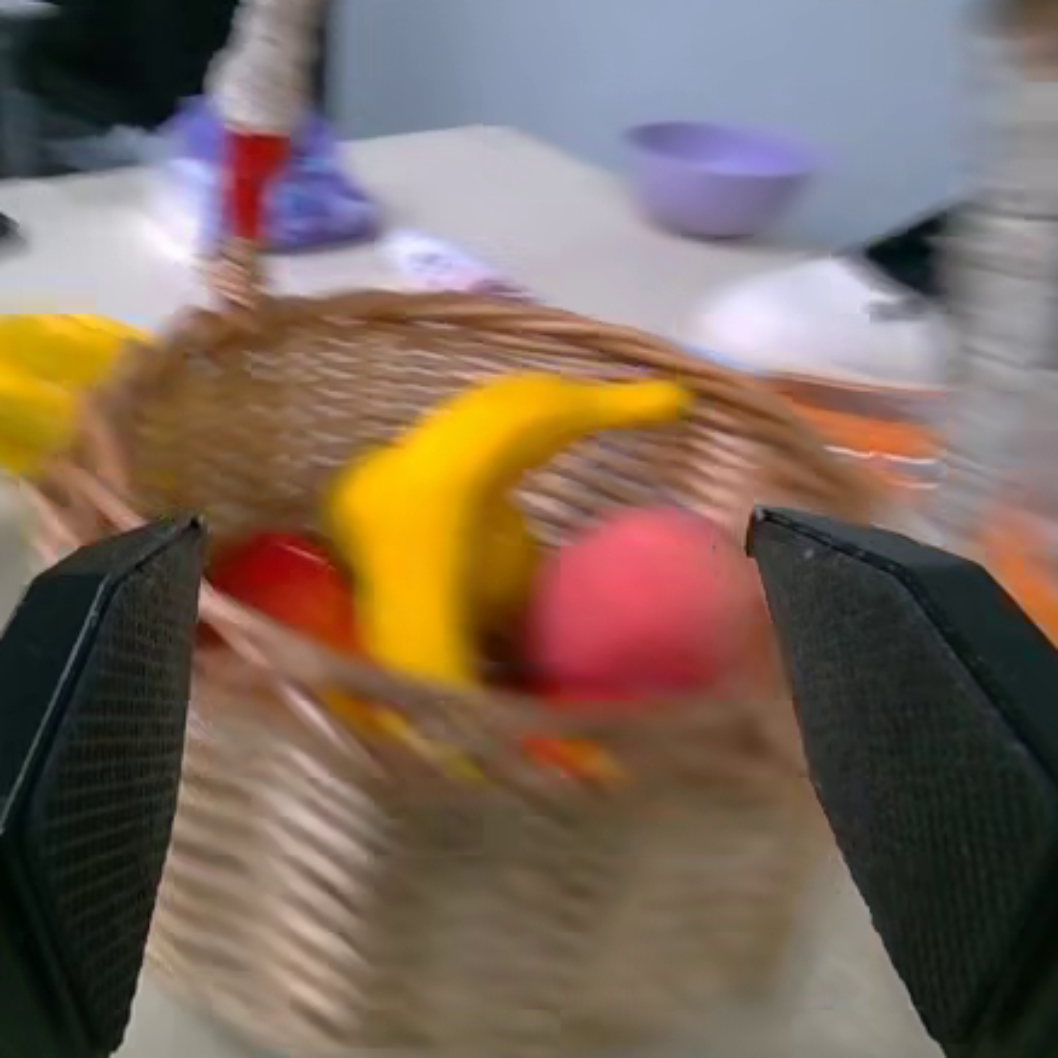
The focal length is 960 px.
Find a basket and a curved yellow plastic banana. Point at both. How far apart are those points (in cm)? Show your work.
Basket: at (387, 916), depth ≈ 17.3 cm
Curved yellow plastic banana: at (409, 518), depth ≈ 24.1 cm
Difference across the image ≈ 7.2 cm
Depth difference = 24.1 - 17.3 = 6.8 cm
Distance = √(difference across the image² + depth difference²) = √(7.2² + 6.8²) = 9.9 cm
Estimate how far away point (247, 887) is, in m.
0.18
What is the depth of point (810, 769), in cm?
9.1
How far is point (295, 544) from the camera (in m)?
0.29
